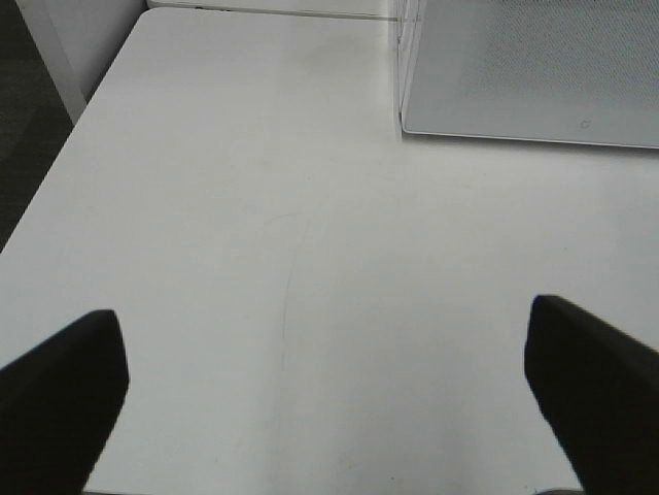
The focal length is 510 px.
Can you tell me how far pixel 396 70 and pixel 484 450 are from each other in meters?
0.442

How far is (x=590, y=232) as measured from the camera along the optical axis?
18.52 inches

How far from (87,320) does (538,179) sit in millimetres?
485

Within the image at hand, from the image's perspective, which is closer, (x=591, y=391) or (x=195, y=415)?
(x=591, y=391)

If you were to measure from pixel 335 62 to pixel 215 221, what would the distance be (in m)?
0.284

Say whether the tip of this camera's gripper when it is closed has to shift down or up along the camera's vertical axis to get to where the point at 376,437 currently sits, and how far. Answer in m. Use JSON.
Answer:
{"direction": "down", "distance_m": 0.115}

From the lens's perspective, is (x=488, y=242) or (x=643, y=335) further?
(x=488, y=242)

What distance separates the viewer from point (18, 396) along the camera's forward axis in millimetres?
83

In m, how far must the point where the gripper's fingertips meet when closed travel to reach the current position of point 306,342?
0.282

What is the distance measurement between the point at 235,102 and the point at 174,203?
16.1 cm

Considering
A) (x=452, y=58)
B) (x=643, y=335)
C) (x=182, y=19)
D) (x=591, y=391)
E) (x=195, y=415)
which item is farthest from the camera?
(x=182, y=19)

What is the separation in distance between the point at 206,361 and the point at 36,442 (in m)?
0.307

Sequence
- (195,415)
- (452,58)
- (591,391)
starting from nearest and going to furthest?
(591,391) < (195,415) < (452,58)

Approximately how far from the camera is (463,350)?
39.5 centimetres

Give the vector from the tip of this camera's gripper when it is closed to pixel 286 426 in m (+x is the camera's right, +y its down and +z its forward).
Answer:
(-0.028, 0.108, 0.235)

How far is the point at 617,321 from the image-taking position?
41.3 cm

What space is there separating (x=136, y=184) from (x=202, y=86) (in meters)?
0.166

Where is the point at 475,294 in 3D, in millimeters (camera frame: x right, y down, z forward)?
(124, 58, 426)

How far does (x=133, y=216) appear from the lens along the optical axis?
0.473 m

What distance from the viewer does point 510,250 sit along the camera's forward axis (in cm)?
45.6

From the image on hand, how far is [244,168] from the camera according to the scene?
51.7 centimetres

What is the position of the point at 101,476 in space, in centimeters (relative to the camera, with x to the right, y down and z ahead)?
(-14.7, 16.3, 33.3)

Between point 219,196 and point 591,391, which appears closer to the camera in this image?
point 591,391

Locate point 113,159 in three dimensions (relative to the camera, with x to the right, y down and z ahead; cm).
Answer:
(-21.7, -6.7, 52.0)

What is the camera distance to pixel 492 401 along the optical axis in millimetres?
370

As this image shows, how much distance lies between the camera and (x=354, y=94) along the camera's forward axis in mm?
598

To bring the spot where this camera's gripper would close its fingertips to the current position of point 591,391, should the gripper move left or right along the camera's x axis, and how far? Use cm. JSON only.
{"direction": "right", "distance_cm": 5.0}
